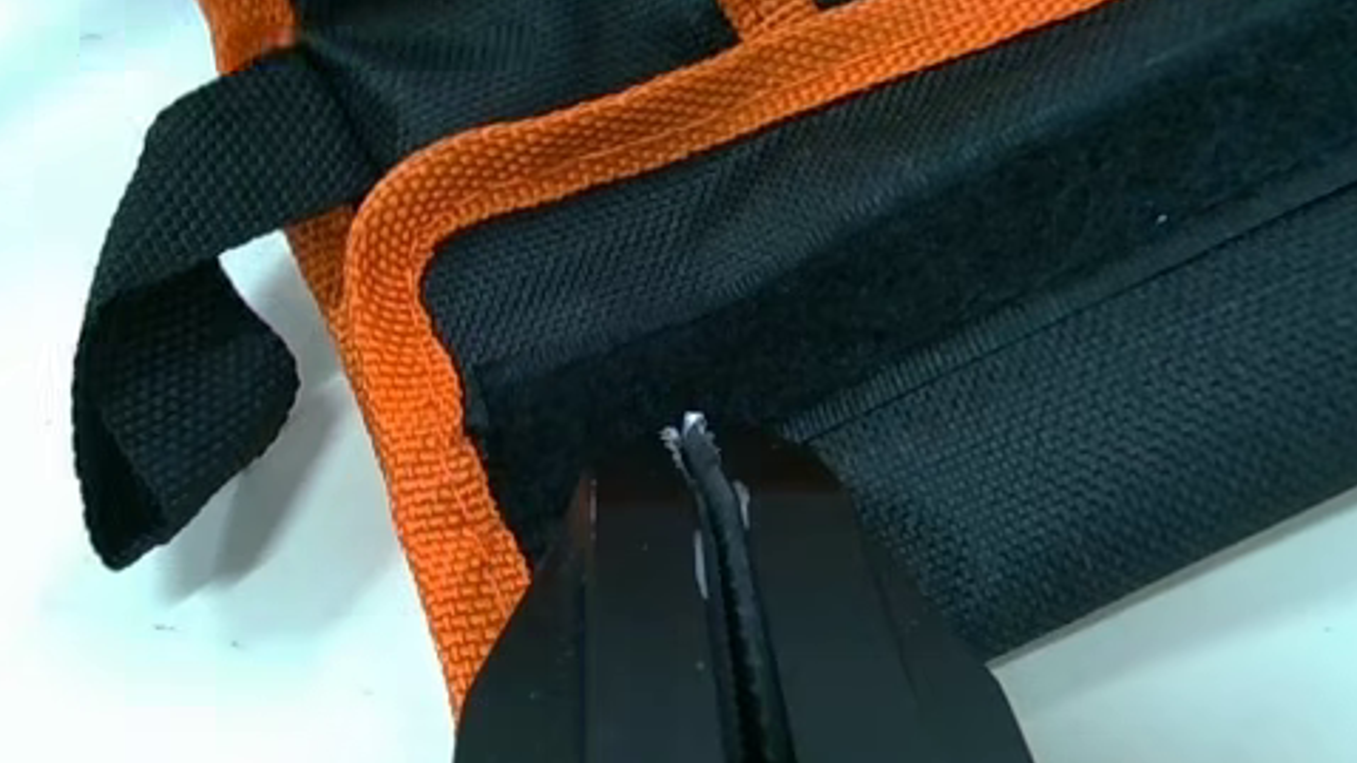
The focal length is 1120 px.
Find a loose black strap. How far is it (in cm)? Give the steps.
Pixel: (177, 372)
Opposite edges: (109, 566), (297, 51)
Span in the image = √((297 − 109)² + (566 − 51)²) = 548 px
True span ≈ 5.5 cm
Distance = focal length × true span ÷ span in the image = 1120 × 5.5 ÷ 548 = 11.2 cm
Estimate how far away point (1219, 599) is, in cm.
10.2
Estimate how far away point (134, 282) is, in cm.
10.6
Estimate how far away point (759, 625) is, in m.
0.069
